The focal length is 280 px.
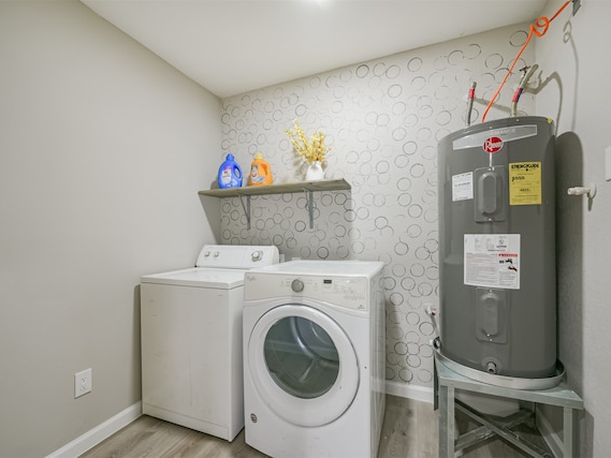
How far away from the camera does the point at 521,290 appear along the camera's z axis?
3.60 ft

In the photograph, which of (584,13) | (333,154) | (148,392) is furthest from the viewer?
(333,154)

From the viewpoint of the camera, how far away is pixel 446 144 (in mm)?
1284

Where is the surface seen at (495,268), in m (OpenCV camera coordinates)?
(0.76, 0.16, 1.13)

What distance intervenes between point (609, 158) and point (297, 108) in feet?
5.90

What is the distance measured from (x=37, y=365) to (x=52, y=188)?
813 millimetres

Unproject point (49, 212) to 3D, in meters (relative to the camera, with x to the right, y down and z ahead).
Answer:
(-1.21, -0.08, 1.31)

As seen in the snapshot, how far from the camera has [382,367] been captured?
1631 millimetres

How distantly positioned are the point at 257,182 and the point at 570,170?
1.77 meters

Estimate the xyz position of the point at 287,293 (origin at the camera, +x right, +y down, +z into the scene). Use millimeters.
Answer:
(-87, 306, 1332)

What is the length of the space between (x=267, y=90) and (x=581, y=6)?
73.3 inches

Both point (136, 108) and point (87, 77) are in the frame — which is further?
point (136, 108)

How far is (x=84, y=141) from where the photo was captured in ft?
4.78

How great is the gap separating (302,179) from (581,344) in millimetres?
1759

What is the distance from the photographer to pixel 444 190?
1310 millimetres

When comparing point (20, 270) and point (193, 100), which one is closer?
point (20, 270)

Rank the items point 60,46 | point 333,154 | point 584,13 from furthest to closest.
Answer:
point 333,154
point 60,46
point 584,13

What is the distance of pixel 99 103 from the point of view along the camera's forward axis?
1530mm

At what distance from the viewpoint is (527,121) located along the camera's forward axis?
1099 mm

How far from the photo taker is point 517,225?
1.10 m

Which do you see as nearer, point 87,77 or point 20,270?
point 20,270

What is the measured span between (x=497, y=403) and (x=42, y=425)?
93.9 inches

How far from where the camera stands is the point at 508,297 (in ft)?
3.64
